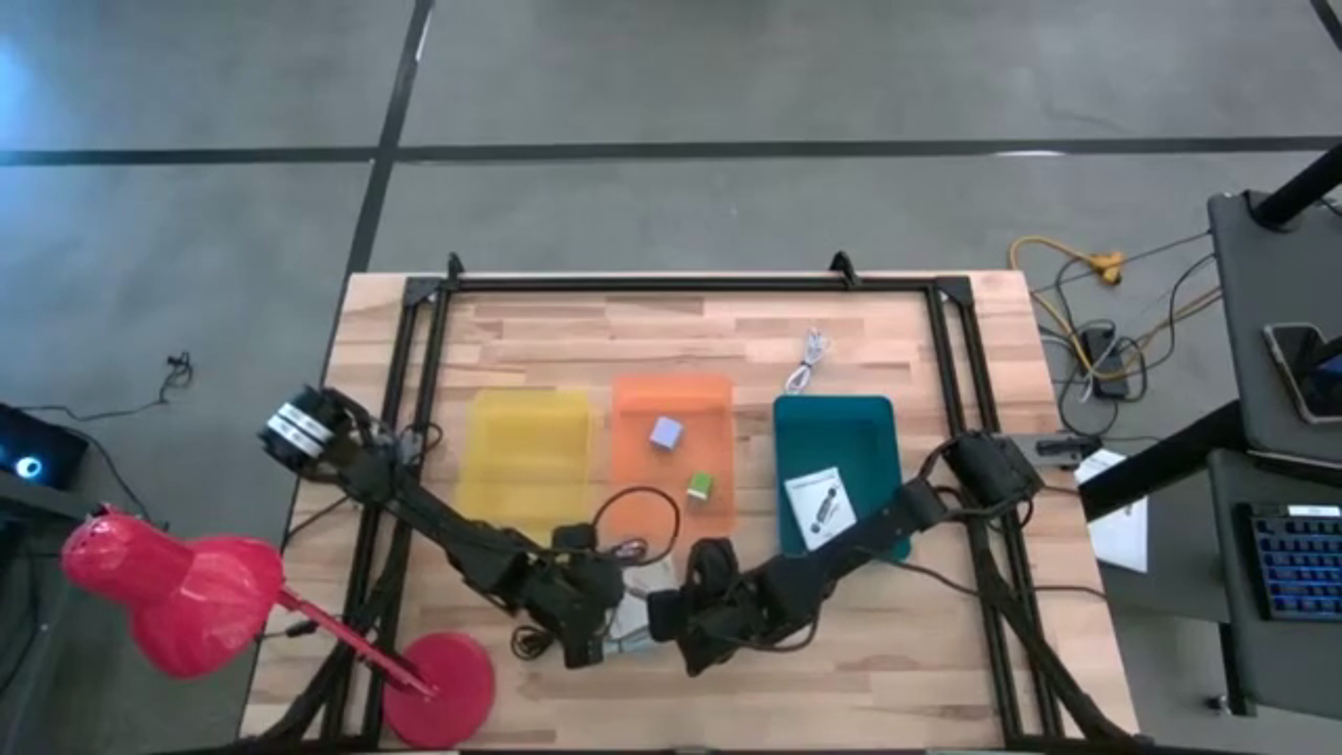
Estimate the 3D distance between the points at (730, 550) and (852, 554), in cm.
21.8
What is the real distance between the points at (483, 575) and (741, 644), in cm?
30.2
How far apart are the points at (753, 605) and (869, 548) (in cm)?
15.5
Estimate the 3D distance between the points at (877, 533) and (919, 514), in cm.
4.9
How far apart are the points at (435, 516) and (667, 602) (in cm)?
31.3
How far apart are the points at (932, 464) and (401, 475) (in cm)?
53.7
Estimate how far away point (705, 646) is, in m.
0.738
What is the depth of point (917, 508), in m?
0.663
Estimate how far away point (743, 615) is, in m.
0.759
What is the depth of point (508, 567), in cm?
76.7
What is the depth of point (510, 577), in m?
0.770
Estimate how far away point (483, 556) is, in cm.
74.8
